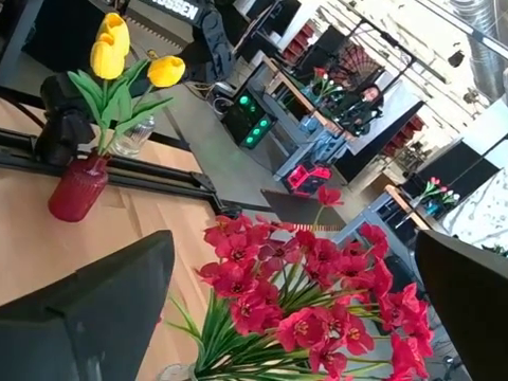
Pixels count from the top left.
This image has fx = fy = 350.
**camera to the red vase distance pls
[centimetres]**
About 51.5 cm

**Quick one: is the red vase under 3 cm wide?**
No

